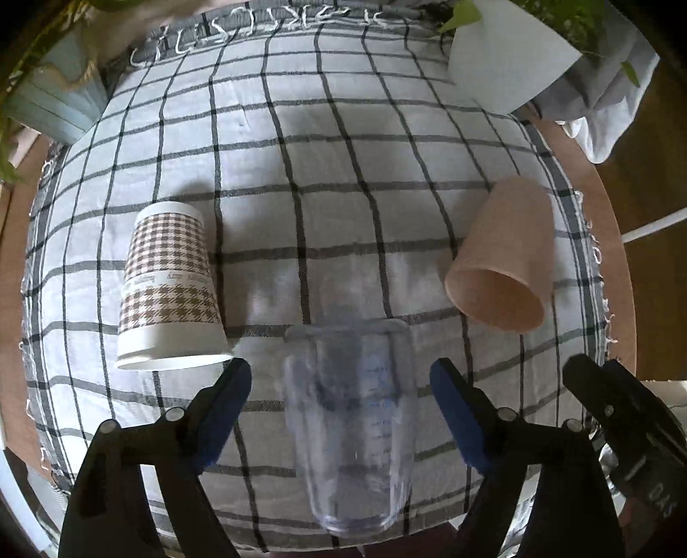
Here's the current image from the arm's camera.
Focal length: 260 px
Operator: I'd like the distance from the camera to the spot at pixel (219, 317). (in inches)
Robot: 5.4 in
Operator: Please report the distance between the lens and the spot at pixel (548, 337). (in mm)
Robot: 190 mm
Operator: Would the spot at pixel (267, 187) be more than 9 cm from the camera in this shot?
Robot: Yes
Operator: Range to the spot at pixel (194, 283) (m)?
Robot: 0.123 m
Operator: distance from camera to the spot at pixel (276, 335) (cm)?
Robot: 16.8 cm
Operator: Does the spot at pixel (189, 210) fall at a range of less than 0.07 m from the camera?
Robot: No
